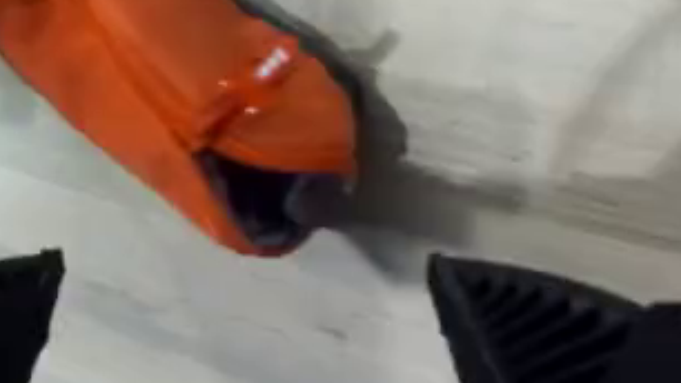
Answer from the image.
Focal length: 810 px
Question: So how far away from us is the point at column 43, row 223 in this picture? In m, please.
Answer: The point at column 43, row 223 sits about 0.429 metres away.

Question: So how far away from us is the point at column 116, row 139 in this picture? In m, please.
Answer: The point at column 116, row 139 sits about 0.330 metres away.

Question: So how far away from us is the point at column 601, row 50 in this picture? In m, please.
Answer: The point at column 601, row 50 sits about 0.320 metres away.

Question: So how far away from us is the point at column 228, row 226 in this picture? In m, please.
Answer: The point at column 228, row 226 sits about 0.298 metres away.

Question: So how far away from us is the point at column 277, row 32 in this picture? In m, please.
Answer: The point at column 277, row 32 sits about 0.314 metres away.

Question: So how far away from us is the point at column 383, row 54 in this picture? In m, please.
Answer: The point at column 383, row 54 sits about 0.349 metres away.

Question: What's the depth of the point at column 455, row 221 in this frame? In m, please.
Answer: The depth is 0.349 metres.

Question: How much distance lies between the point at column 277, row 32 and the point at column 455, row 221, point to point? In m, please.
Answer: Just about 0.109 metres.

